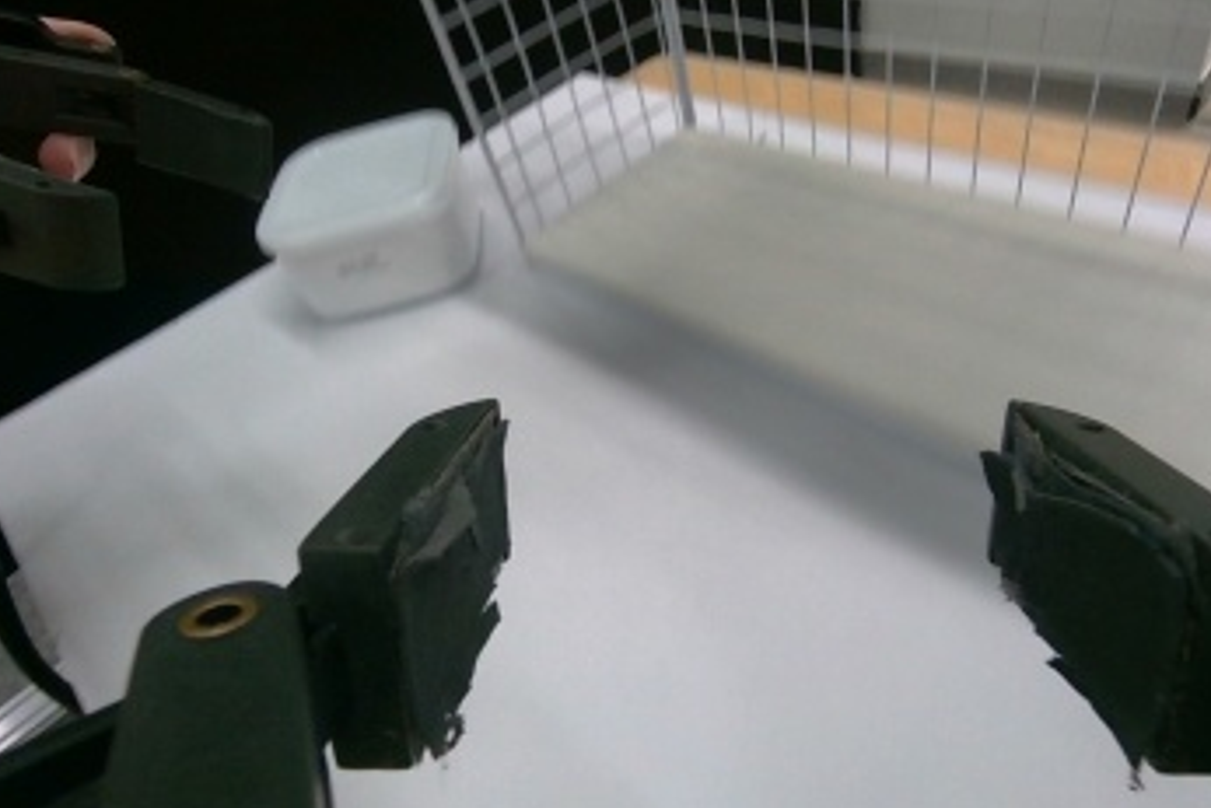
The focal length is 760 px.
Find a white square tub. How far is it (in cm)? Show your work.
Location: (369, 208)
Opposite edges: (263, 248), (469, 192)
Apparent span = √((469 - 263)² + (248 - 192)²) = 213 px
True span ≈ 11.7 cm
Depth = focal length × true span / apparent span = 760 × 11.7 / 213 = 41.7 cm
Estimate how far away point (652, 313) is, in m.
0.40
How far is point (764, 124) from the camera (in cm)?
51.2
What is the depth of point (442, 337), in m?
0.42
